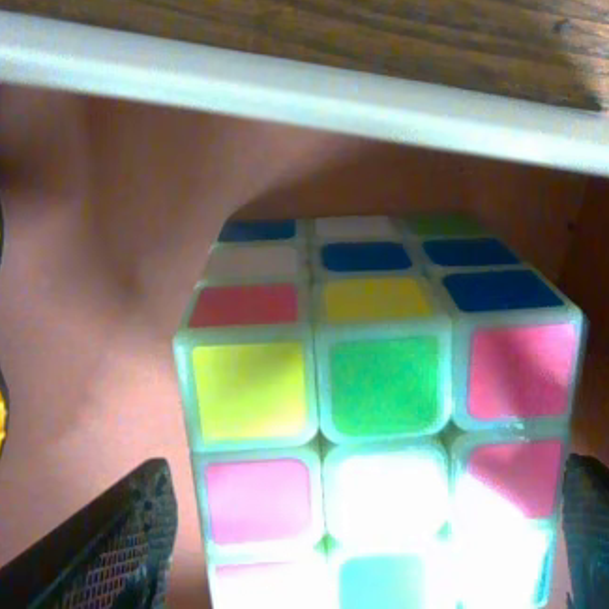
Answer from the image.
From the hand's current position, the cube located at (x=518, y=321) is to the right.
